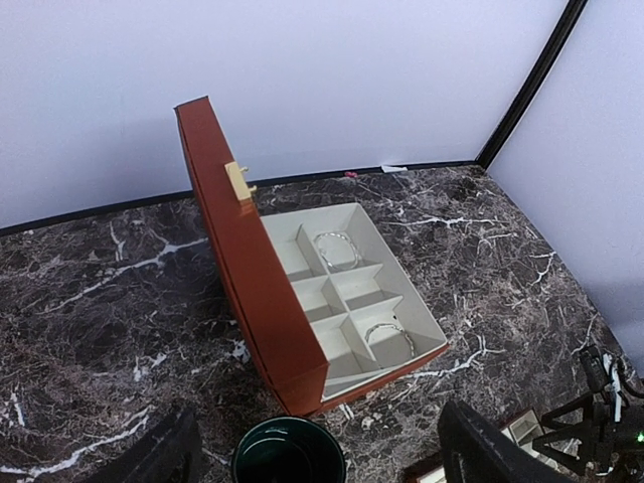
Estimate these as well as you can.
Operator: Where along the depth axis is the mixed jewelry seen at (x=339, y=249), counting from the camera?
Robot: 485mm
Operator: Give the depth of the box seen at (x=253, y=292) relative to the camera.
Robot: 163mm
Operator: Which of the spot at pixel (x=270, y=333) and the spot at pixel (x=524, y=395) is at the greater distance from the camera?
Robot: The spot at pixel (x=524, y=395)
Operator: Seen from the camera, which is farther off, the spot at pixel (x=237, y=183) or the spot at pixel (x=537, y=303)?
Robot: The spot at pixel (x=537, y=303)
